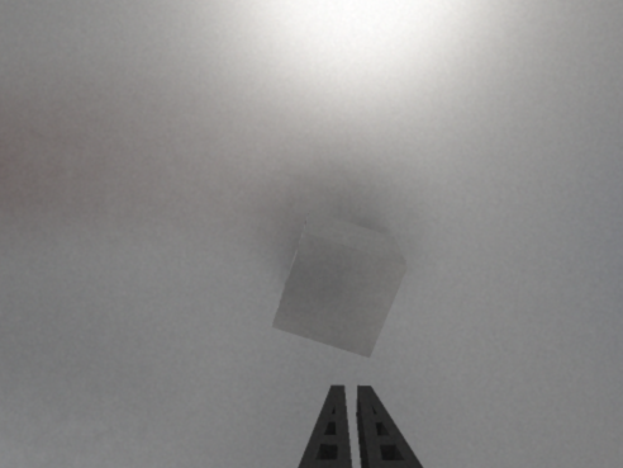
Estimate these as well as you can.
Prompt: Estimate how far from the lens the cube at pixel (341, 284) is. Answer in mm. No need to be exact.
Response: 168 mm

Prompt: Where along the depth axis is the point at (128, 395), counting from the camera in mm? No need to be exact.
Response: 231 mm

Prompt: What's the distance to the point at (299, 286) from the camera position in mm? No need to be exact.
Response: 169 mm

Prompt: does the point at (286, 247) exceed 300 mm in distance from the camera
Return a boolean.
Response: false

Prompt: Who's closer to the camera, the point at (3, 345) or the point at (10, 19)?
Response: the point at (10, 19)

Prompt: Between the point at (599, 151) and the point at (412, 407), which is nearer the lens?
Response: the point at (599, 151)

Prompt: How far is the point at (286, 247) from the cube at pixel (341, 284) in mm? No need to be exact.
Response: 47 mm

